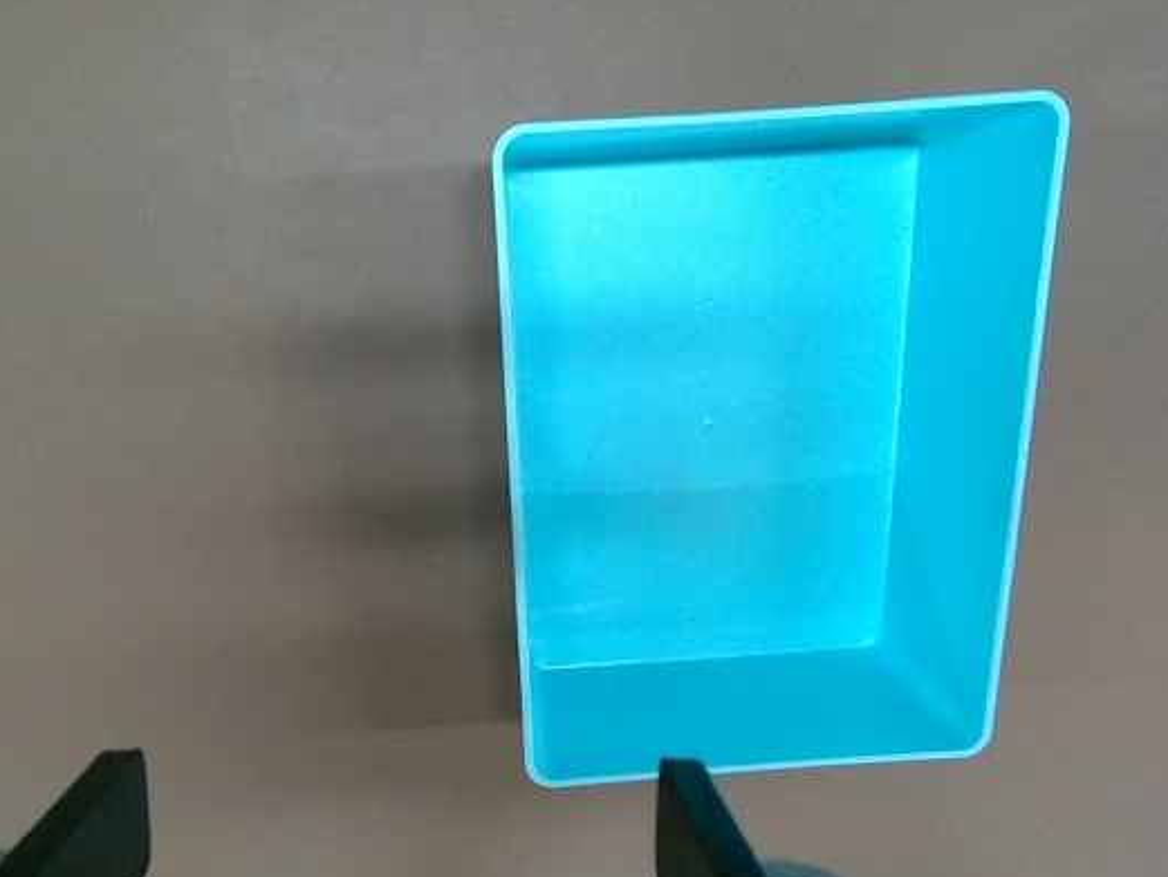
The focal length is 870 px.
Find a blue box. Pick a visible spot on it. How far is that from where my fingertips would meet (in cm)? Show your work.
Where the fingertips would meet: at (410, 779), depth: about 16.4 cm
Blue box: at (772, 315), depth: about 48.1 cm
Forward = object depth - fingertip depth = 48.1 - 16.4 = 31.7 cm
Right of the fingertips: about 18.0 cm
Down from the fingertips: about -14.2 cm
Distance = sqrt(forward^2 + right^2 + down^2) = sqrt(31.7^2 + 18.0^2 + (-14.2)^2) = 39.1 cm
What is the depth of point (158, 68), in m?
0.441
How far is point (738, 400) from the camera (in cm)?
49.5
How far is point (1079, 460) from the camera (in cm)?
50.9
